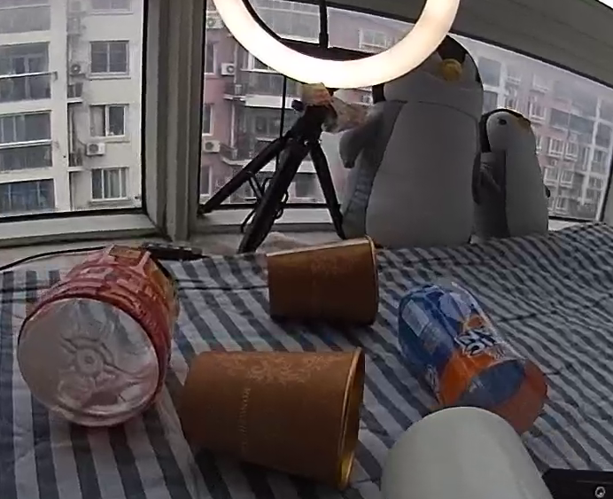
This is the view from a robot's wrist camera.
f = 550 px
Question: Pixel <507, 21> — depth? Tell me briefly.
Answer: It's about 71.7 centimeters away.

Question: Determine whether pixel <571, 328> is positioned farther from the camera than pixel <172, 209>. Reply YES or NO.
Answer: NO

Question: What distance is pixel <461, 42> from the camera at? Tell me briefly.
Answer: Approximately 76.0 centimeters.

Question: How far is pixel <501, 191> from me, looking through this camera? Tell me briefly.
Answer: That's 73.3 centimeters.

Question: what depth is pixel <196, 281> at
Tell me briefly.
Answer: About 48.8 centimeters from the camera.

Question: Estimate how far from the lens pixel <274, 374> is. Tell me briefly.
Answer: It's roughly 24.9 centimeters from the lens.

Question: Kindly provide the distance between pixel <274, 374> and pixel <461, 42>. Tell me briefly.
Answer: Straight line: 68.3 centimeters.

